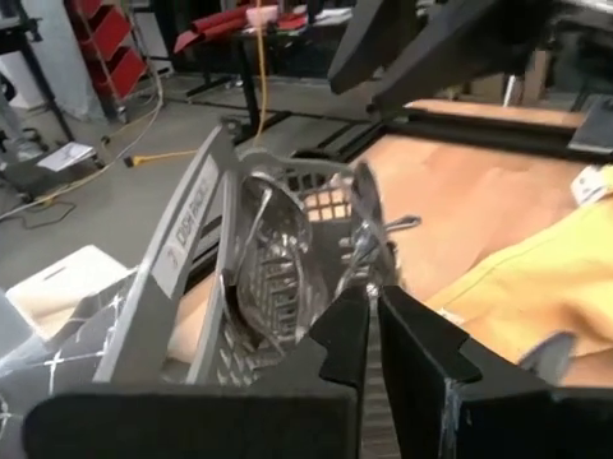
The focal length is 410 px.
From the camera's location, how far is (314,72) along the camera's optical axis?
3.693 meters

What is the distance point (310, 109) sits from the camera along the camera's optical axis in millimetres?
3345

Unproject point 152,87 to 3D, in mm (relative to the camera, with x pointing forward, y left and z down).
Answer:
(4208, 1538, -1427)

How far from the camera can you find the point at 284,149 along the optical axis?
2.855 metres

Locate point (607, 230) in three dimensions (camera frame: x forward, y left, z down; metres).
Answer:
(0.386, -0.293, 0.001)

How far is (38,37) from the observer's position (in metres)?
2.587

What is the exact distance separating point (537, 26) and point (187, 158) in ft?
9.832

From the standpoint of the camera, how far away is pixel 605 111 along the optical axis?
1.927 ft

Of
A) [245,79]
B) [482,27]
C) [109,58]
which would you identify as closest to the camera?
[482,27]

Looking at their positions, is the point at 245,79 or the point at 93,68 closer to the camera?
the point at 245,79

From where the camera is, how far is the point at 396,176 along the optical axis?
57.6 cm

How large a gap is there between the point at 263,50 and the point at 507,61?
2.322 m

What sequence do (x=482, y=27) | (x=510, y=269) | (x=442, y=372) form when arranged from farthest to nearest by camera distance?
(x=510, y=269) > (x=482, y=27) > (x=442, y=372)

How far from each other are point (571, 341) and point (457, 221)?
0.385 m

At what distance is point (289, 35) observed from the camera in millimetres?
2093

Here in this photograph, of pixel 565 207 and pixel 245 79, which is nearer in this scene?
pixel 565 207

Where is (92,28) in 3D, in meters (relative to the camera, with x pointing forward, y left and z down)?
(3.518, 1.783, -1.680)

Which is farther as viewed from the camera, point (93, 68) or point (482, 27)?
point (93, 68)

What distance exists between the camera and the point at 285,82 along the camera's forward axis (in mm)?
4037

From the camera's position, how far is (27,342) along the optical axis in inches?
51.67

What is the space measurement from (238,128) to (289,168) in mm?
3057

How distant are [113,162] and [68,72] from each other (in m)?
1.092

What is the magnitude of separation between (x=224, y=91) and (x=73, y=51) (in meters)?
1.275
